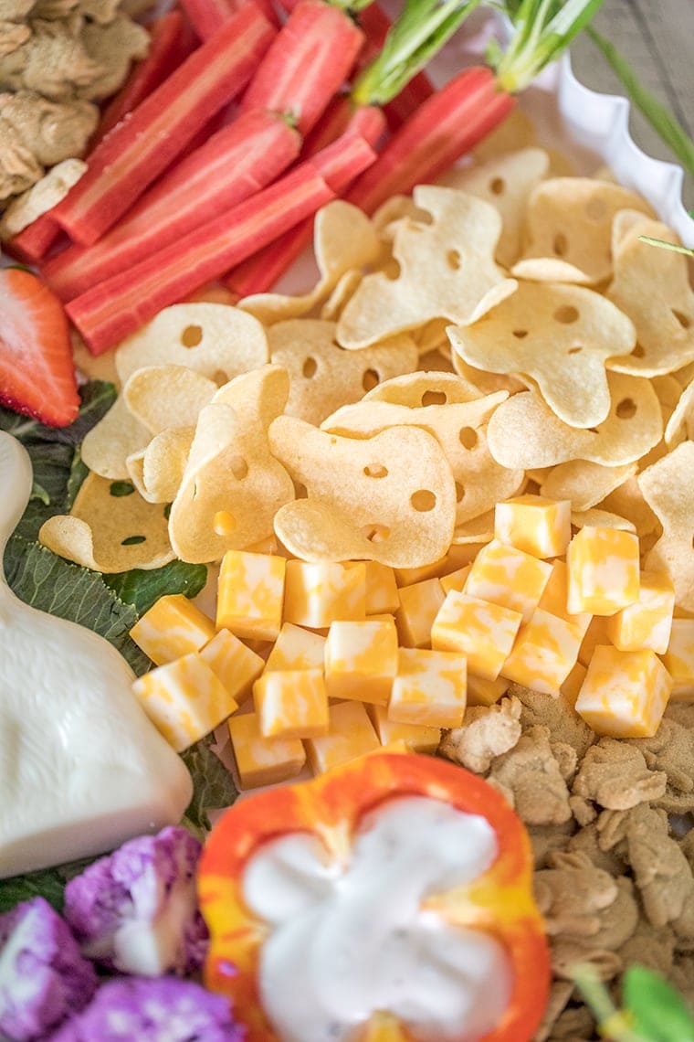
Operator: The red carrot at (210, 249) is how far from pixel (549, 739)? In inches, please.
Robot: My estimate is 6.3in.
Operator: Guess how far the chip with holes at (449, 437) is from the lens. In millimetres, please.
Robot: It's about 413mm away.
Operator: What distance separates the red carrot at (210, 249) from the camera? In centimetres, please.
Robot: Its depth is about 44.0cm.
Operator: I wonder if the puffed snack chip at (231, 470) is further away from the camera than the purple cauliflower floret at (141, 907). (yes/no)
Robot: yes
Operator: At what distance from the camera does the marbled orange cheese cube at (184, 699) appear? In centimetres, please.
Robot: Estimated at 37.2cm.
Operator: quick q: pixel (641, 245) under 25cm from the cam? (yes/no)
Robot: no
